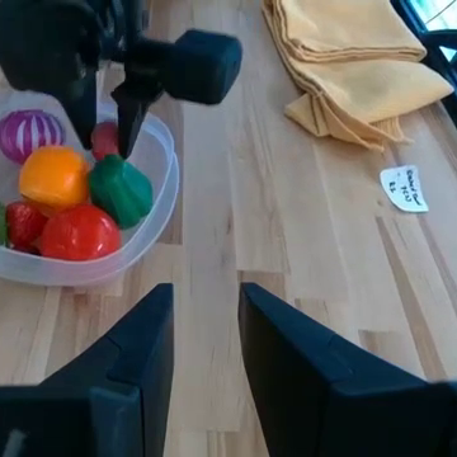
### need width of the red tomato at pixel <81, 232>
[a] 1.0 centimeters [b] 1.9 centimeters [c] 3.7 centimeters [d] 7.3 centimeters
[c]

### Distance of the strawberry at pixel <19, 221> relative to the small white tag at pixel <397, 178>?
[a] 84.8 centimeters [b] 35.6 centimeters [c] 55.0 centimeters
[b]

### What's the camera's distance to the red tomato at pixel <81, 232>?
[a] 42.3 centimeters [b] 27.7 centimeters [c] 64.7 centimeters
[b]

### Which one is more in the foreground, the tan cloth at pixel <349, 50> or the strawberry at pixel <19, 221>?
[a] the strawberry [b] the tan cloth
[a]

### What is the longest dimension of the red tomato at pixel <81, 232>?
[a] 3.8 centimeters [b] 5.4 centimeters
[b]

